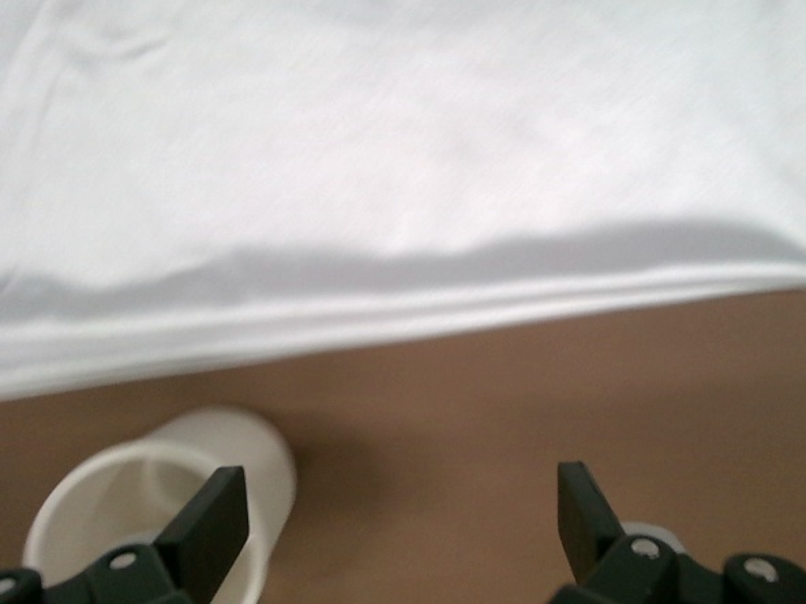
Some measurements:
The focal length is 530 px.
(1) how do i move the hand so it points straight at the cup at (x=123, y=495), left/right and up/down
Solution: 15.2 cm left, 6.5 cm down
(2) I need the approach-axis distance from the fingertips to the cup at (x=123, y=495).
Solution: 10.2 cm
